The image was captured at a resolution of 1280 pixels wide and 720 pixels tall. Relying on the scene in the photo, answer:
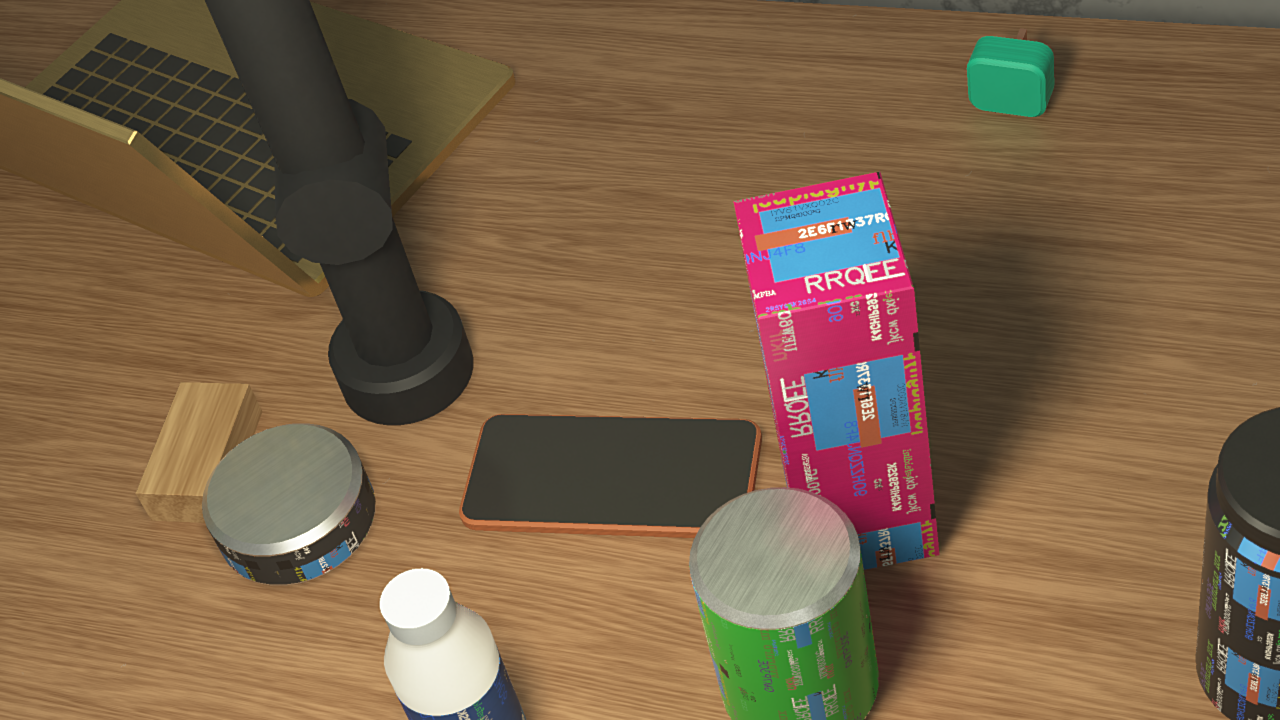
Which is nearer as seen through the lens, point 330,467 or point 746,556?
point 746,556

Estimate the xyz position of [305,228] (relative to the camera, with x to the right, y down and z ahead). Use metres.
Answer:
(-0.163, -0.064, 0.980)

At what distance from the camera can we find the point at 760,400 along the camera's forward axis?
1.061 meters

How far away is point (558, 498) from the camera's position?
3.380 feet

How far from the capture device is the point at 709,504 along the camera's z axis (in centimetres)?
101.2

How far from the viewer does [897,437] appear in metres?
0.906

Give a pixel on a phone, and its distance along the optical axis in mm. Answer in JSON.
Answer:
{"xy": [607, 473], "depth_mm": 1036}

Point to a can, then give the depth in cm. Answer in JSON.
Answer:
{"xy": [289, 504], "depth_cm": 102.3}

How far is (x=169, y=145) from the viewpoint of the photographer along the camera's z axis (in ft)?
4.133

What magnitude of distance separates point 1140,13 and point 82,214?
2.316 ft

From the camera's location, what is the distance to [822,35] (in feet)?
4.082

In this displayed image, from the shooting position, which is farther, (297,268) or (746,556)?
(297,268)

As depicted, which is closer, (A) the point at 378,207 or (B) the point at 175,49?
(A) the point at 378,207

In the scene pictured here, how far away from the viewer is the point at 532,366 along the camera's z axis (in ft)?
3.622

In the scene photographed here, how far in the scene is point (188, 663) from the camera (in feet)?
3.318

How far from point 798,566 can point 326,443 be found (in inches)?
11.91

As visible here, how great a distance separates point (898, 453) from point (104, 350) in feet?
1.642

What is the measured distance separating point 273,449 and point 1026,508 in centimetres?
38.7

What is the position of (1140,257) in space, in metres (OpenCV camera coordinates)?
(0.269, -0.055, 1.082)
